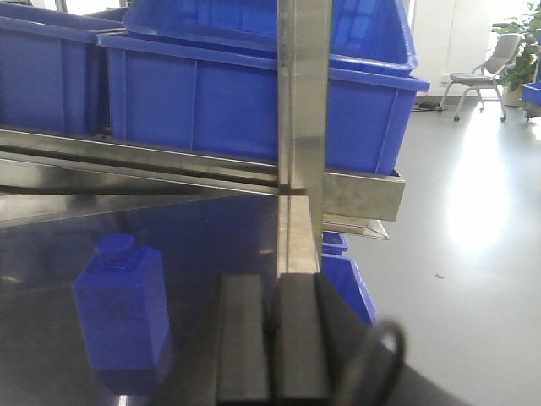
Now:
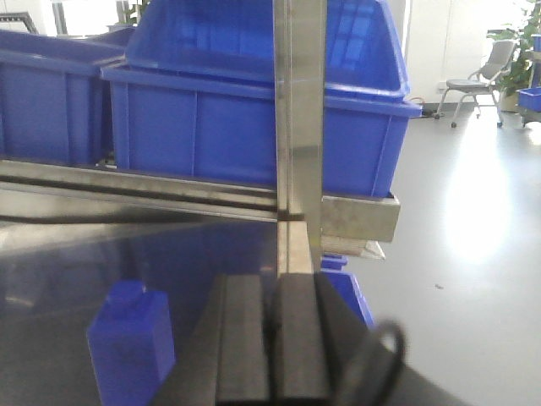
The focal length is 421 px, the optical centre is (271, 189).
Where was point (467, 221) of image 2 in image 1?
[468, 213]
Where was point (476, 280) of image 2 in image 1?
[477, 271]
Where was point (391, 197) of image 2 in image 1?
[396, 175]
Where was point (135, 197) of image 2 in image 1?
[132, 169]
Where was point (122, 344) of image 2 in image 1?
[111, 299]
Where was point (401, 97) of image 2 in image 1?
[408, 71]
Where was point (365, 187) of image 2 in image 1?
[369, 163]
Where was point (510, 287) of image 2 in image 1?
[511, 278]
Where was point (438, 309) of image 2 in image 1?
[438, 298]
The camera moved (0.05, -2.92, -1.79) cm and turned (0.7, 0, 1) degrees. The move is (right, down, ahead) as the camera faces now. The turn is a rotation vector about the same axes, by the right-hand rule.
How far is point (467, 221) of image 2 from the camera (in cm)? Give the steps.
Match in image 1: (468, 213)
Lens distortion: small
Corrected for the turn = (468, 213) rotated by (-0.7, 0, -1) degrees = (469, 215)
Parallax in y = 215 − 221 = -6 px, too small to triangulate
Depth ≈ 207.6 cm
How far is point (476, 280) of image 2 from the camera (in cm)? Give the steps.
Match in image 1: (477, 271)
Lens distortion: small
Corrected for the turn = (477, 271) rotated by (-0.7, 0, -1) degrees = (479, 273)
Parallax in y = 273 − 280 = -7 px, too small to triangulate
Depth ≈ 161.8 cm
